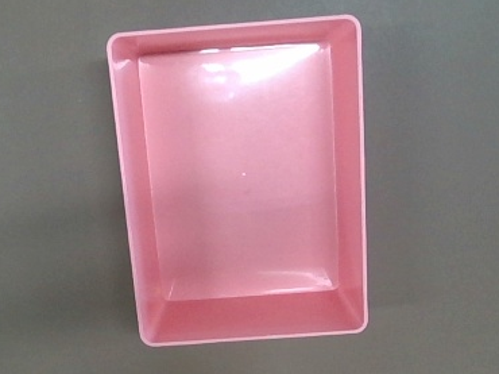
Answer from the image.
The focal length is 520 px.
<question>Does the pink bin seen at (239, 118) measure less than 18cm from side to side? (Y/N)</question>
<answer>N</answer>
<question>Give me the depth of the pink bin seen at (239, 118). Give it in cm.</question>
<answer>The depth is 60cm.</answer>
